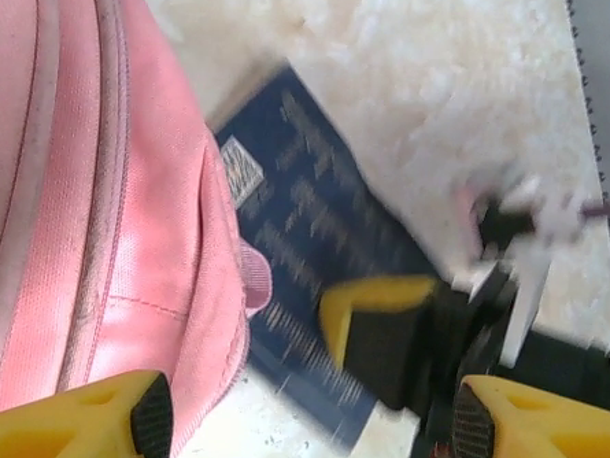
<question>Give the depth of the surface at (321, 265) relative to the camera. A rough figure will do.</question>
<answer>~12 inches.</answer>
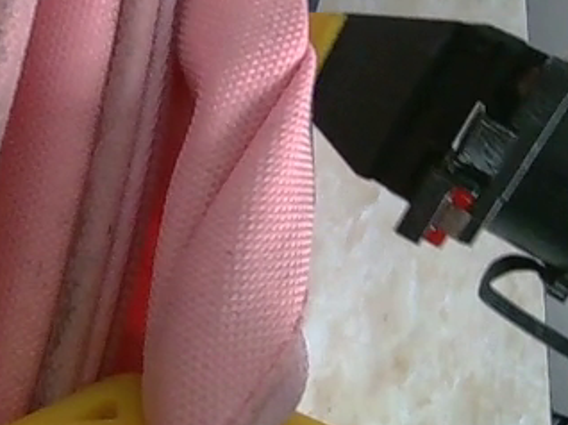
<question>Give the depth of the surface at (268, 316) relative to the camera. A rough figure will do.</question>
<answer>~3 inches.</answer>
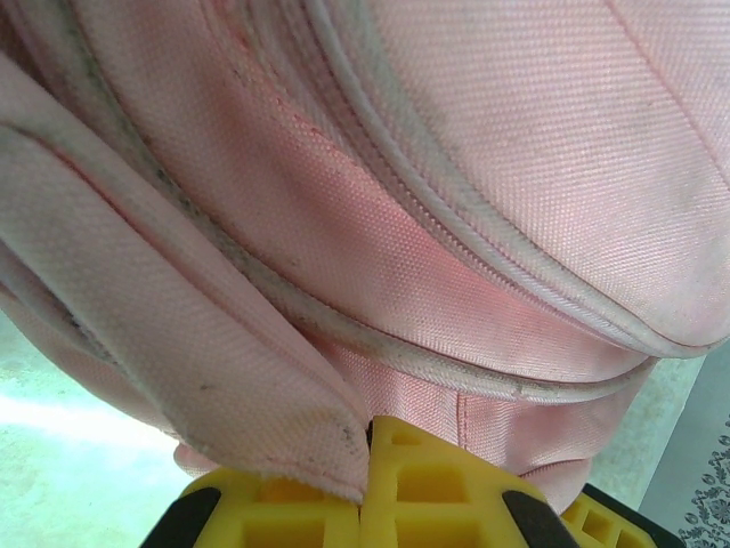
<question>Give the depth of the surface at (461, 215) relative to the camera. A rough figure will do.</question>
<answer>~3 inches.</answer>
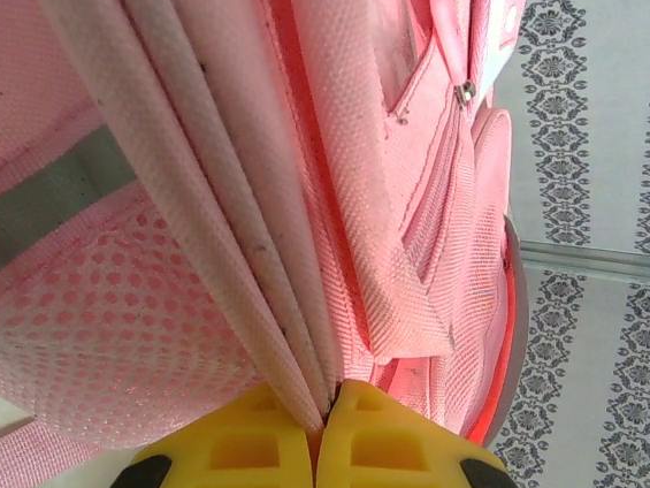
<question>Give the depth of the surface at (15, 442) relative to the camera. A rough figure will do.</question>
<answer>~7 inches.</answer>
